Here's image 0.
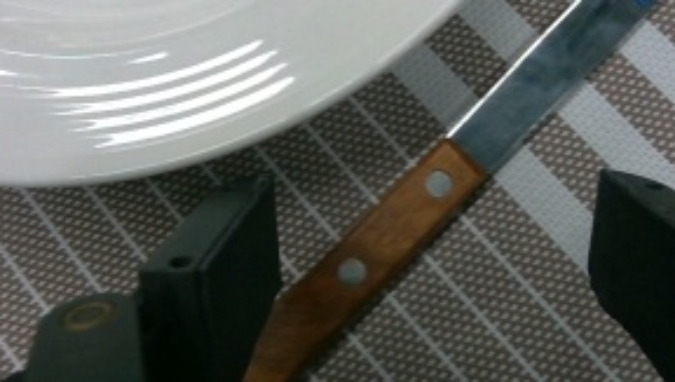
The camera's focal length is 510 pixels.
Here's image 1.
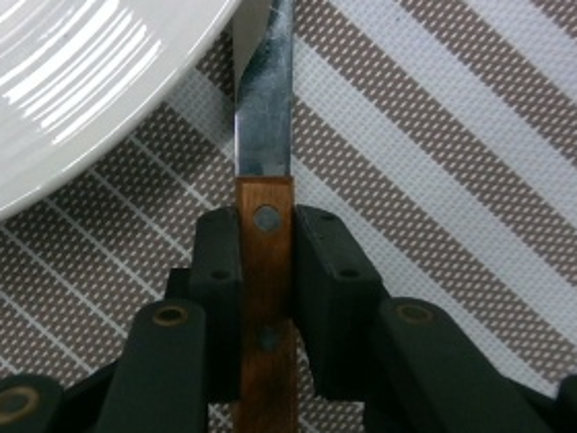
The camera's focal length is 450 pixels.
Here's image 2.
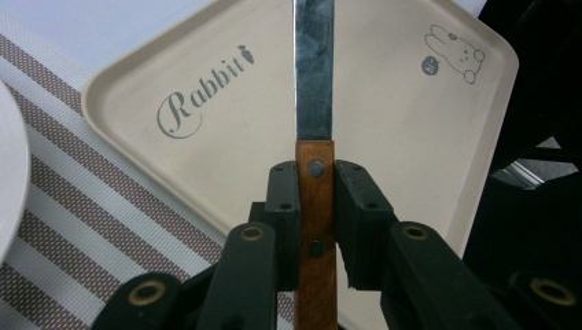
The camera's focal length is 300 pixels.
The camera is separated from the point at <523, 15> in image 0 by 124 millimeters.
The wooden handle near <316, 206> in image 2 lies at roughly 94 millimeters from the camera.
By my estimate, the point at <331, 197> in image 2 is 94 millimeters from the camera.
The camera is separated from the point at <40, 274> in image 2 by 149 millimeters.
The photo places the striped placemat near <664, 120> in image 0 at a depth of 115 millimeters.
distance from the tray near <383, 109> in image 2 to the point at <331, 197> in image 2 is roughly 193 millimeters
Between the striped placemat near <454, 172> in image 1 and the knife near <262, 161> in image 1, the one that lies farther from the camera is the striped placemat.
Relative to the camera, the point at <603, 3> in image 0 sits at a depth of 119 millimeters.
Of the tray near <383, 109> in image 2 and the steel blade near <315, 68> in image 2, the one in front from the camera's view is the steel blade.
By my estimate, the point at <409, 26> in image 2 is 330 millimeters from the camera.
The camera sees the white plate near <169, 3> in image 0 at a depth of 128 millimeters.
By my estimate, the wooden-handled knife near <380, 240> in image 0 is 121 millimeters from the camera.
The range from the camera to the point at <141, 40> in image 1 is 83 millimeters.
